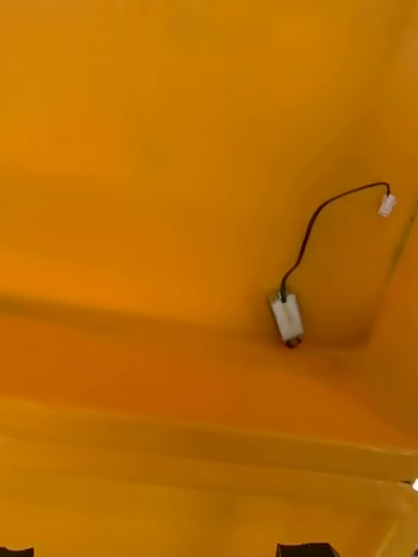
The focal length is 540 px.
What distance separates pixel x=209, y=56 from the camera (cm)? Digits only. 19.9
What's the camera's distance to pixel x=307, y=313 (cm)? Digits only. 24.9
Distance from camera to pixel x=10, y=42: does it exceed 50 centimeters? No.
